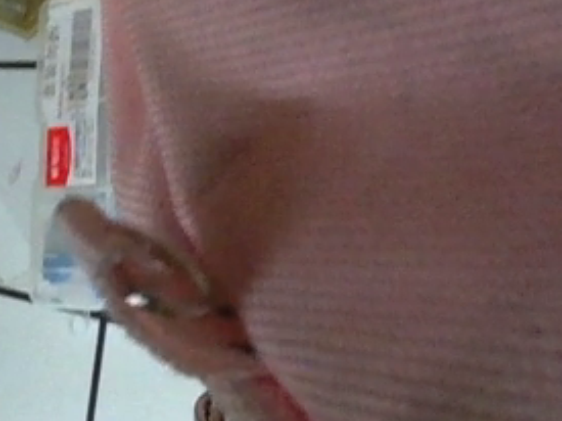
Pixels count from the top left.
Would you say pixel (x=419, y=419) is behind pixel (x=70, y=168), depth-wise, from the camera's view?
No.
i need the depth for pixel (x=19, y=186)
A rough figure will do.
34 cm.
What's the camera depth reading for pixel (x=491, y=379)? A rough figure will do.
7 cm.
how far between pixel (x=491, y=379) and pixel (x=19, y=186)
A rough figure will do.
31 cm.
